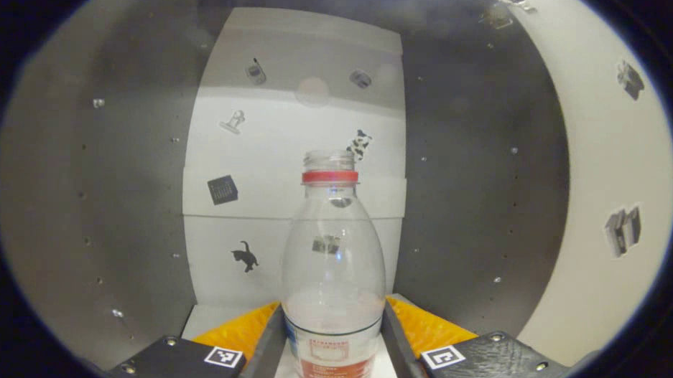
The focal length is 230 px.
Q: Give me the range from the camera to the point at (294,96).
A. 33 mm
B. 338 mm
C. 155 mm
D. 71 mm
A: B. 338 mm
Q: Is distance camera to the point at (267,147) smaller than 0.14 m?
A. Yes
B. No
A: B. No
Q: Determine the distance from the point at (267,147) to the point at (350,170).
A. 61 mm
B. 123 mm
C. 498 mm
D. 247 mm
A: D. 247 mm
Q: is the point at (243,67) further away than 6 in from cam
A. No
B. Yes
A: B. Yes
